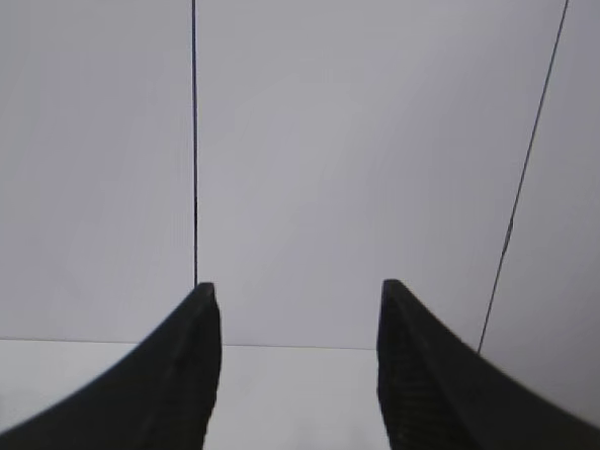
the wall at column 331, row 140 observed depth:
574 mm
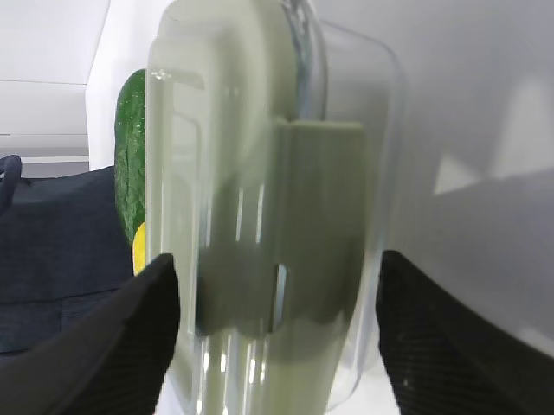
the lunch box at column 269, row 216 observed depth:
96 mm
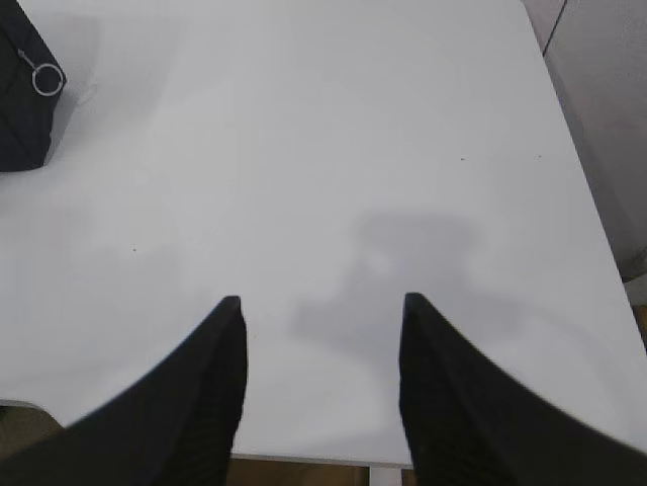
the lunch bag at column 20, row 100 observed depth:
431 mm
